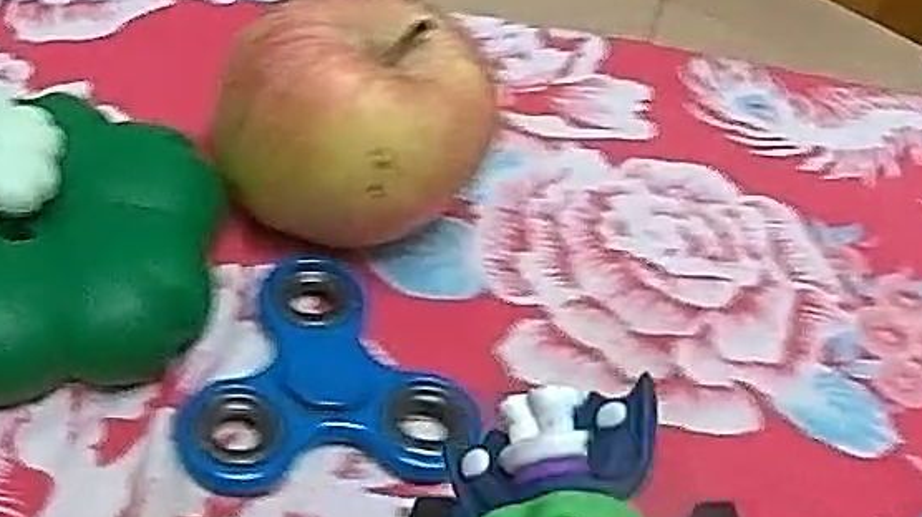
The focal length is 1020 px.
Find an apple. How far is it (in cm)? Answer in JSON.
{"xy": [355, 101], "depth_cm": 23.2}
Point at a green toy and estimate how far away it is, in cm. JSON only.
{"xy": [98, 282], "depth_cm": 21.5}
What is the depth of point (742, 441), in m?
0.27
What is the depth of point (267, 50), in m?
0.23
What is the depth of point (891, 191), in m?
0.37
